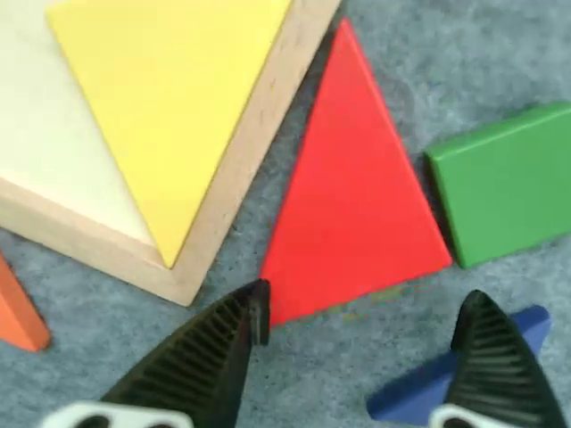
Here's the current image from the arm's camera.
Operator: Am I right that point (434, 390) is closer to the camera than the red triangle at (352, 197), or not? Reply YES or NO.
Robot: NO
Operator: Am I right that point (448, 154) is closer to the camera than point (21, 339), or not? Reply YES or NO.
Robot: YES
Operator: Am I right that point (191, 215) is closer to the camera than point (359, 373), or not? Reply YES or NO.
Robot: YES
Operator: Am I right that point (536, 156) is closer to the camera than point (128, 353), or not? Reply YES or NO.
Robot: YES
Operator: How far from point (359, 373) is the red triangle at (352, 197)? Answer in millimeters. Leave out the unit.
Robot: 67
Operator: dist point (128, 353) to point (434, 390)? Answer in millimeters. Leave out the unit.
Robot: 101
